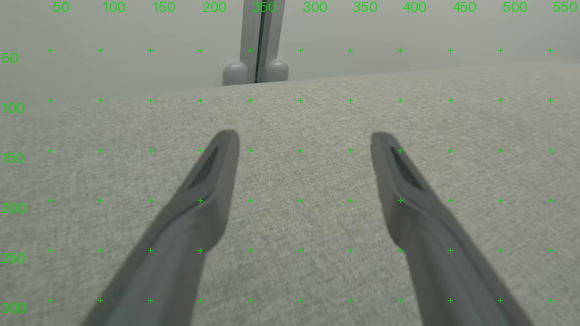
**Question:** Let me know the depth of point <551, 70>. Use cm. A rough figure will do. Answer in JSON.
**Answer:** {"result_cm": 38}

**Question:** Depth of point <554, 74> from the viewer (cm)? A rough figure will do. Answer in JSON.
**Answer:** {"result_cm": 37}

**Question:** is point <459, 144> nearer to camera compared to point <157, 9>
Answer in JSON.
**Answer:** {"result": true}

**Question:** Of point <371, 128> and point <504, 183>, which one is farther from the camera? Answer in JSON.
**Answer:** {"result": "point <371, 128>"}

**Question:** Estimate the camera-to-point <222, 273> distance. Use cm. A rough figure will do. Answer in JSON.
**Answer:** {"result_cm": 13}

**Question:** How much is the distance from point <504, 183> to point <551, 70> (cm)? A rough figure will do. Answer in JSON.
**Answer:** {"result_cm": 30}

